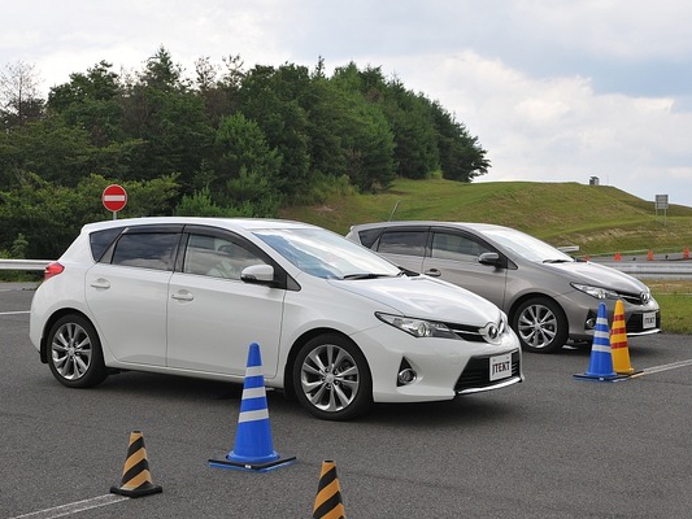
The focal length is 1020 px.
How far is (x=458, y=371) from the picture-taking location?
316 inches

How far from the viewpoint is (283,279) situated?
8.55 m

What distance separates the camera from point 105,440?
7441 mm

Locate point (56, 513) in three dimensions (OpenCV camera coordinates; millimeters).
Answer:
(-1562, 1370, 5489)

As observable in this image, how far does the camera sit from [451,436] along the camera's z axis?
771 cm

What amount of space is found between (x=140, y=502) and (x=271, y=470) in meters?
1.03

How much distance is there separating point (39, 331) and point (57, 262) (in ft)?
2.29

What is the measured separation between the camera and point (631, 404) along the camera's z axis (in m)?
9.19

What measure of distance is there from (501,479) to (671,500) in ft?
3.32

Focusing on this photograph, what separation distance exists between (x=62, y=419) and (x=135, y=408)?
29.4 inches

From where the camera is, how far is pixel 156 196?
65574mm

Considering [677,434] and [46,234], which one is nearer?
[677,434]

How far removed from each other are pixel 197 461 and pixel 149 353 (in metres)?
2.58

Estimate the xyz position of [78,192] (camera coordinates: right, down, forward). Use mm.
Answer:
(-15888, -3972, 60445)

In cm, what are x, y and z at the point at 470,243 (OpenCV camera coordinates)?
(169, -22, 1388)

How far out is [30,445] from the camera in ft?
23.7

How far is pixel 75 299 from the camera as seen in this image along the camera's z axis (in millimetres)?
9702

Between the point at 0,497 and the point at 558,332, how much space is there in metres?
8.48

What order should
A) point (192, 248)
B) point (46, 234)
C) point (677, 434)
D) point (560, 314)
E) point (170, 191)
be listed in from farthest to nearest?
point (170, 191)
point (46, 234)
point (560, 314)
point (192, 248)
point (677, 434)

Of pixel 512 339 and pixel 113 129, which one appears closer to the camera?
pixel 512 339

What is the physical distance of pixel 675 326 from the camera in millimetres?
15956

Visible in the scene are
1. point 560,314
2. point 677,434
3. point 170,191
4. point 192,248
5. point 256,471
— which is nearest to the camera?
point 256,471

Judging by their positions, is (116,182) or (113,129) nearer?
(116,182)
